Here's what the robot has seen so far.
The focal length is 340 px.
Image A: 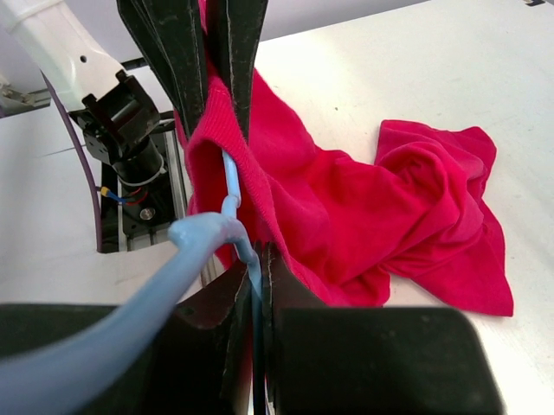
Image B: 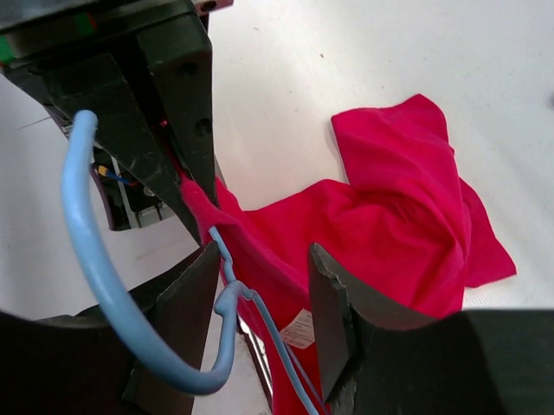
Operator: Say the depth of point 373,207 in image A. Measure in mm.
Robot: around 350 mm
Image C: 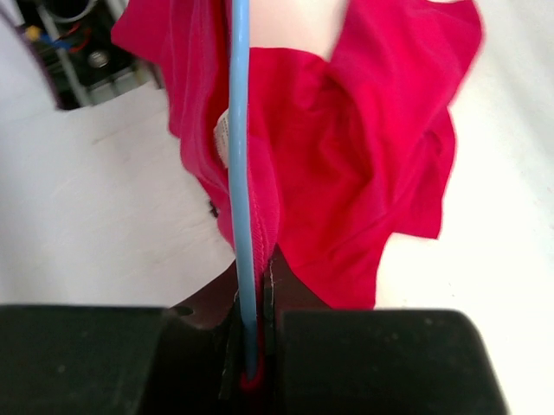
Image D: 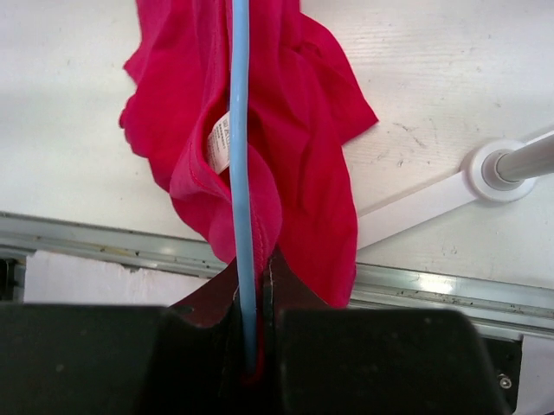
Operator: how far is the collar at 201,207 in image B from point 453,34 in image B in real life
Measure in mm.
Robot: around 543 mm
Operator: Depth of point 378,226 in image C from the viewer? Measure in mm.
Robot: around 338 mm
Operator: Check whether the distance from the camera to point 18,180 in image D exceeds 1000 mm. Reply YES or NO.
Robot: NO
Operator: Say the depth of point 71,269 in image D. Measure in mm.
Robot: around 435 mm
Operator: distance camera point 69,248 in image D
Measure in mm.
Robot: around 437 mm
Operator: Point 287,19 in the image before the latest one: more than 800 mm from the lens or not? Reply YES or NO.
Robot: NO
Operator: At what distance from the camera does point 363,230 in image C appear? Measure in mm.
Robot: around 334 mm
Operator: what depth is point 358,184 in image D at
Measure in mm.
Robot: around 350 mm
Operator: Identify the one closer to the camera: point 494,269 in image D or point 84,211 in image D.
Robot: point 494,269 in image D
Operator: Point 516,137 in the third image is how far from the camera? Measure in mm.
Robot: around 368 mm
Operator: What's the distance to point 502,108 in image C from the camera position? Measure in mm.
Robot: around 370 mm
